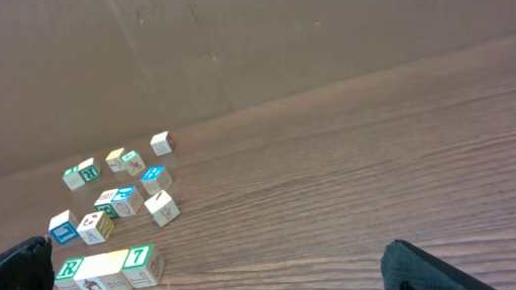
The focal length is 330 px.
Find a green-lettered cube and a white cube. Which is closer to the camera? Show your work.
Green-lettered cube: at (67, 285), depth ≈ 35.5 cm
White cube: at (162, 206), depth ≈ 40.7 cm
Depths: 35.5 < 40.7
Closer to the camera: green-lettered cube
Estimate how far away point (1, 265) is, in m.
0.072
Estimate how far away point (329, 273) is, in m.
0.277
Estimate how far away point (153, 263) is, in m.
0.342
